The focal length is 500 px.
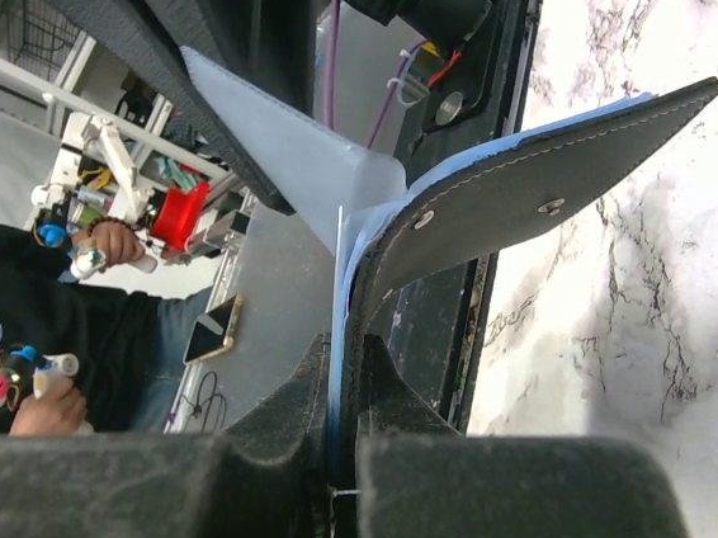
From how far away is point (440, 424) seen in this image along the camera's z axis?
8.3cm

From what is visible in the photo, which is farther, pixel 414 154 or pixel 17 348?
pixel 17 348

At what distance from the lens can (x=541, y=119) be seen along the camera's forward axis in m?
0.323

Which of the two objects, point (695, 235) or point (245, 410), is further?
point (245, 410)

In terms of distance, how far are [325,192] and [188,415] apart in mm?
645

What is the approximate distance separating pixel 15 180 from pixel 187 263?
169.4cm

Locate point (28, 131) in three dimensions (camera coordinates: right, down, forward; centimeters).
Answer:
(-147.3, -61.4, 226.2)

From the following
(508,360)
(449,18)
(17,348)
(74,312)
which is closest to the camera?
(508,360)

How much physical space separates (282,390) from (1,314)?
1.067m

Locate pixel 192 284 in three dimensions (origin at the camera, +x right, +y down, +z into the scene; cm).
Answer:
(-37.9, 3.6, 114.2)

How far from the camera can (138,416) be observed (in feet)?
3.306

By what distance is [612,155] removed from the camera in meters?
0.120

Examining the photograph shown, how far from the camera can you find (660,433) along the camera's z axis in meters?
0.193

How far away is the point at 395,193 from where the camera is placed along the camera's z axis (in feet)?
0.401

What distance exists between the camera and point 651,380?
204mm

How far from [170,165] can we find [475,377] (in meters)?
2.089

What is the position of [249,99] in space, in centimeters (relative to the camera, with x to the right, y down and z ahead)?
(-2.7, -4.2, 12.7)

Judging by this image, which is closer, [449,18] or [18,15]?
[449,18]

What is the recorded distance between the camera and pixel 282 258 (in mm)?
616

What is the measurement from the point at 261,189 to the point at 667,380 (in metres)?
0.179

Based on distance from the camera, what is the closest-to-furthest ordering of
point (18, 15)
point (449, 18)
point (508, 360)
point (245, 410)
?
point (508, 360) → point (449, 18) → point (245, 410) → point (18, 15)

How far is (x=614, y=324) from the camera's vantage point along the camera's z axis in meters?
0.227

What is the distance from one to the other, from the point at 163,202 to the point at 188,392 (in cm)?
47.4
